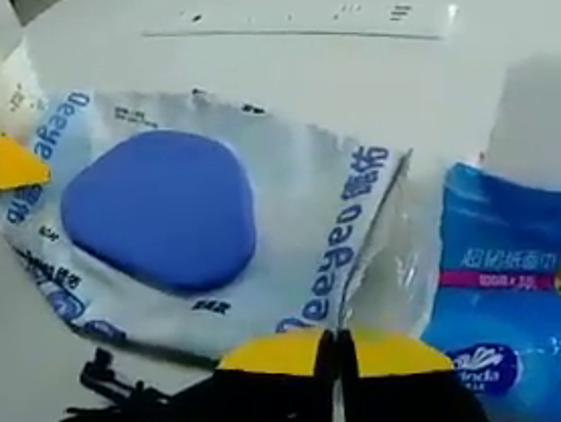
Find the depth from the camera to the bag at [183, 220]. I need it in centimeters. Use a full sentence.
Along the camera's viewing axis, the bag at [183, 220] is 19.3 centimeters out.
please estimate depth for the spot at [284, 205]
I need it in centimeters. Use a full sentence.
The range from the camera to the spot at [284, 205] is 19.1 centimeters.
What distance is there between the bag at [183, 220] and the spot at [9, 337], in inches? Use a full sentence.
The straight-line distance between the bag at [183, 220] and the spot at [9, 337] is 4.7 inches.
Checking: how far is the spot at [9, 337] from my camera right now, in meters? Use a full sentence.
The distance between the lens and the spot at [9, 337] is 0.185 meters.
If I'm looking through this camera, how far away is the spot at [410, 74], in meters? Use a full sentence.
The camera sees the spot at [410, 74] at a depth of 0.239 meters.
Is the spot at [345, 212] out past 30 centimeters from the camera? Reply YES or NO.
NO
